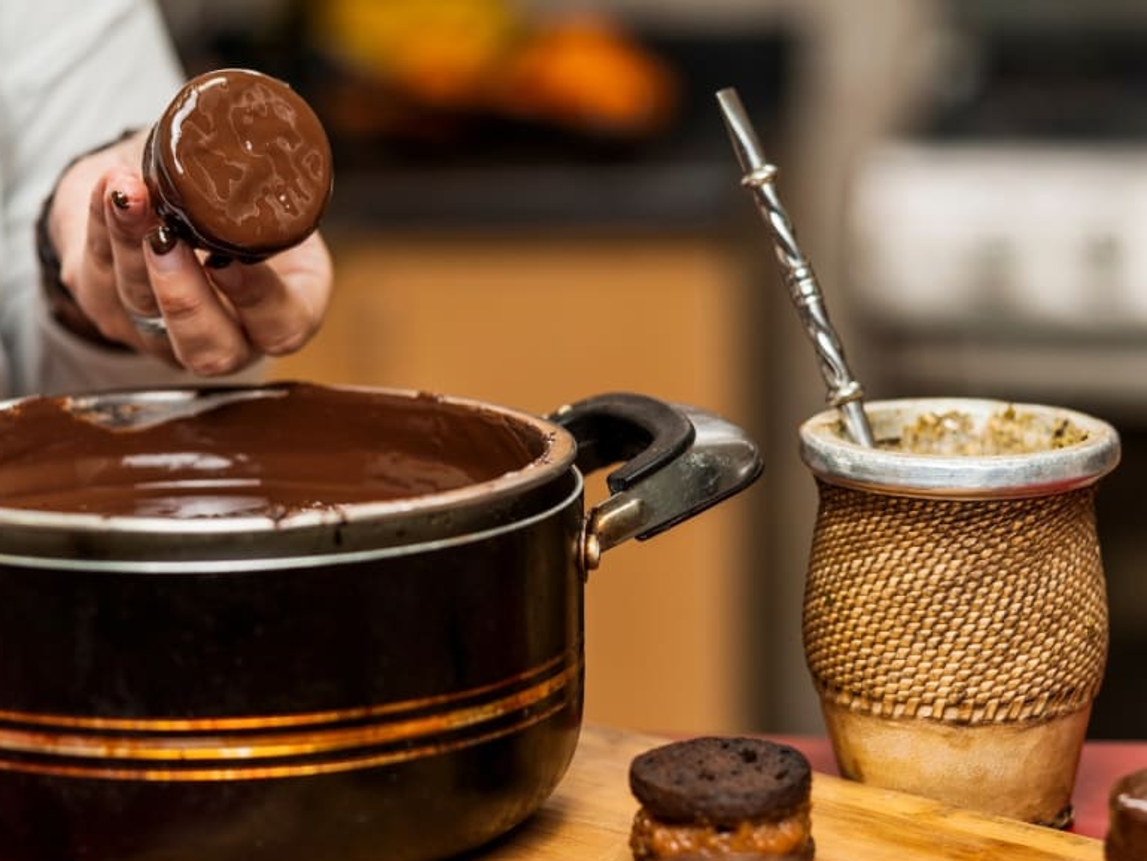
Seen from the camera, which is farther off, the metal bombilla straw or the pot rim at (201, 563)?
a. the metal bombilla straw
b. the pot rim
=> a. the metal bombilla straw
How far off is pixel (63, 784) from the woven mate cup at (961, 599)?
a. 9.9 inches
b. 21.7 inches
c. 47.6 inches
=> a. 9.9 inches
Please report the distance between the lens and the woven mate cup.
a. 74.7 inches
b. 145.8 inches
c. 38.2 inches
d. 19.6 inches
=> c. 38.2 inches
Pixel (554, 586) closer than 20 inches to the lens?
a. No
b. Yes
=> a. No
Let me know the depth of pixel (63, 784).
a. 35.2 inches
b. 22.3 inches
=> a. 35.2 inches
